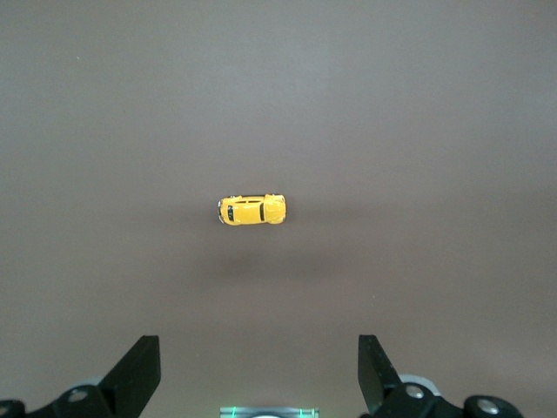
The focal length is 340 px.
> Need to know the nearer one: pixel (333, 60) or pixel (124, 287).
Pixel (333, 60)
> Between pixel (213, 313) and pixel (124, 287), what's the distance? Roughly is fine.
164 millimetres
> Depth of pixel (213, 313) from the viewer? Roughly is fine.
612 millimetres
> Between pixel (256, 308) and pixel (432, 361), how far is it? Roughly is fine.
355 millimetres
